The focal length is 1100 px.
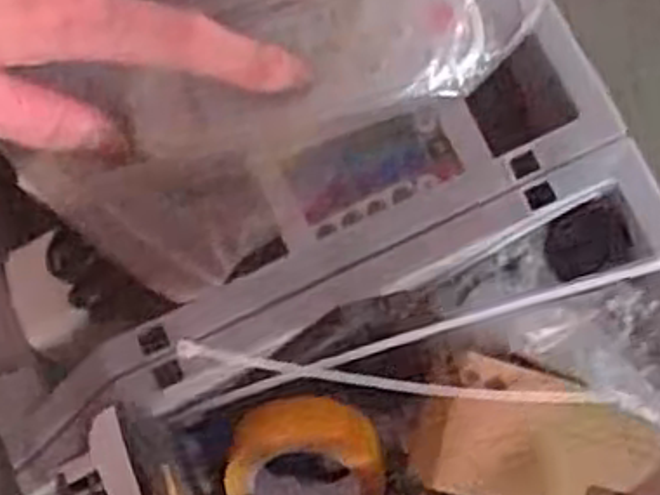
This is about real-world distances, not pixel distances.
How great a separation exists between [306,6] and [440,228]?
96 mm

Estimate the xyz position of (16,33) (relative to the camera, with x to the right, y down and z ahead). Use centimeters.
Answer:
(-9.6, -6.5, 35.0)

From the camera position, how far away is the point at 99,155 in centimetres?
40.1

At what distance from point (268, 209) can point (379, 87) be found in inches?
2.24

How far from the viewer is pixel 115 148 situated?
1.312 feet

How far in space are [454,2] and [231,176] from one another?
97mm

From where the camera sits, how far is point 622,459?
36.1 cm

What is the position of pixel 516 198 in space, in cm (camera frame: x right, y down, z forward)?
(6.3, -1.6, 36.6)

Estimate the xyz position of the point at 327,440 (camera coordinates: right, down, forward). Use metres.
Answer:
(0.000, 0.067, 0.378)

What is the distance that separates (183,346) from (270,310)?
0.099 ft

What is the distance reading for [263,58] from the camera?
37.9 cm

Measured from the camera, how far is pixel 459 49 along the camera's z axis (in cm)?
38.0

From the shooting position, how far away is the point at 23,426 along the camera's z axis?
0.411m

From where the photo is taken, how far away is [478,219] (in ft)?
1.196

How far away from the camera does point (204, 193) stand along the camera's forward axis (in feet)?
1.279

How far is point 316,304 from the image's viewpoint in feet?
1.187
